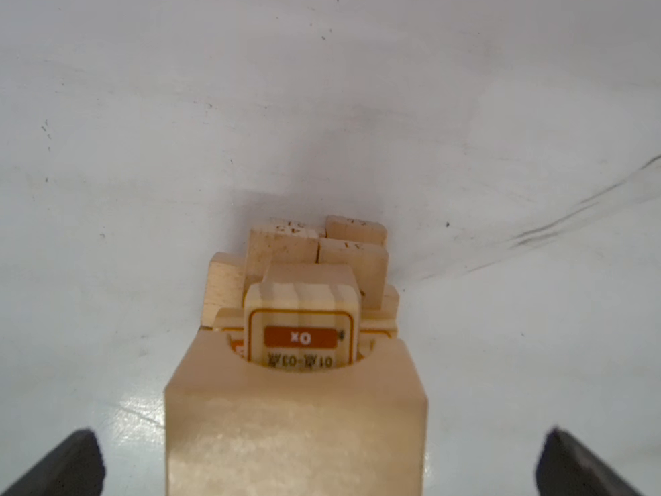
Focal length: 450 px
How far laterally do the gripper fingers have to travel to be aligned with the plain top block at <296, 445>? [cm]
0.4 centimetres to the left.
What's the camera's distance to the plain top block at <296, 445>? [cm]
Approx. 10.2 centimetres.
